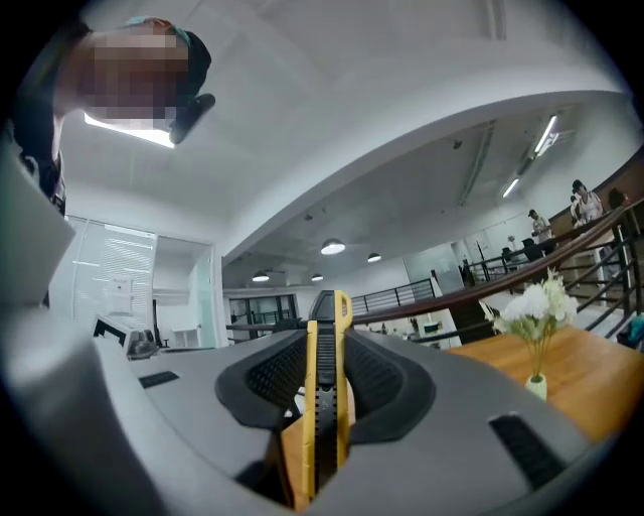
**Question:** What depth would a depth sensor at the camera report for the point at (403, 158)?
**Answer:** It's about 2.74 m away.

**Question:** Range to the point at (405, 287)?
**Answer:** Looks like 6.24 m.

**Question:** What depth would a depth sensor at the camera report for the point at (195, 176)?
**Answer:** 2.14 m from the camera.

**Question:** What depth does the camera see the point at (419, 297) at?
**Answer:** Its depth is about 5.88 m.

